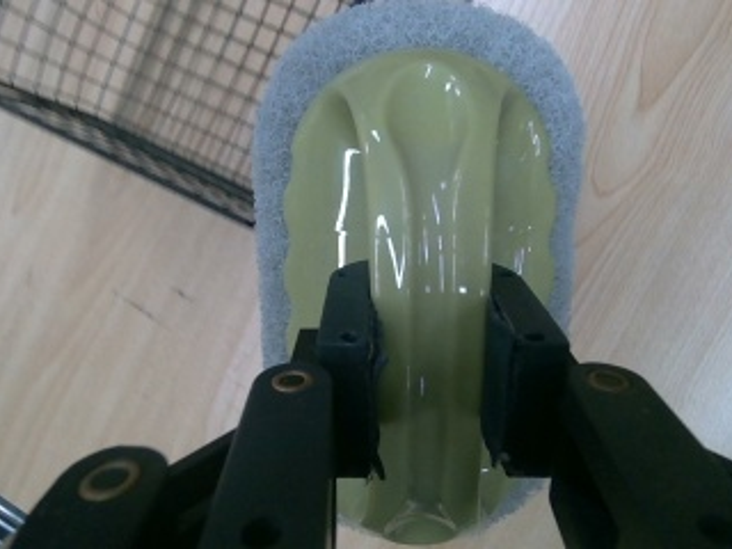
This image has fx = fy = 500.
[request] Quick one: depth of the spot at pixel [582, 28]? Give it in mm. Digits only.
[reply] 227
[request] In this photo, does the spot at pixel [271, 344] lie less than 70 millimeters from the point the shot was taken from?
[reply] No.
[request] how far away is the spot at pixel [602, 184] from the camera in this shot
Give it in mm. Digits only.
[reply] 228
